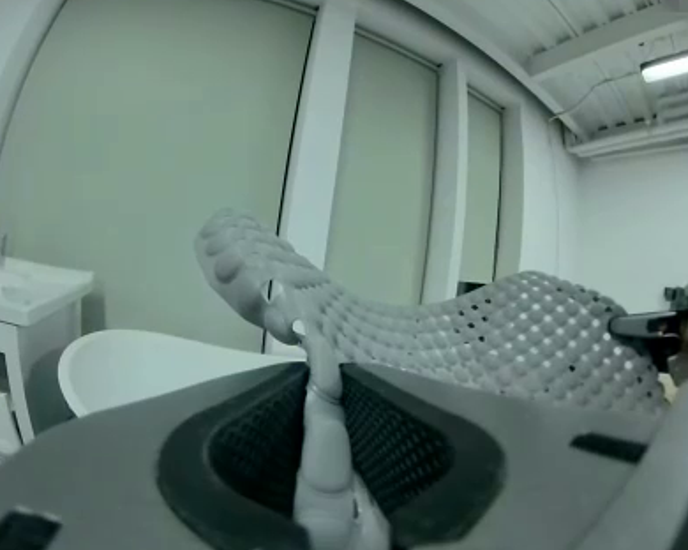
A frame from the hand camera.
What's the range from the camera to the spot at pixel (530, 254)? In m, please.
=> Around 2.035 metres.
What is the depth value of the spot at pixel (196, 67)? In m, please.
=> That's 0.968 metres.
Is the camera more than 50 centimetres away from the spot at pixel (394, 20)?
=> Yes.
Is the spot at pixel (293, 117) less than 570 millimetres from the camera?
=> No.
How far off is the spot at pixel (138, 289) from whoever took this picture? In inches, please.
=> That's 41.3 inches.
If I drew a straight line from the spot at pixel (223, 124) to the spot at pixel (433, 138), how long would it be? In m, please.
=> It's about 1.374 metres.
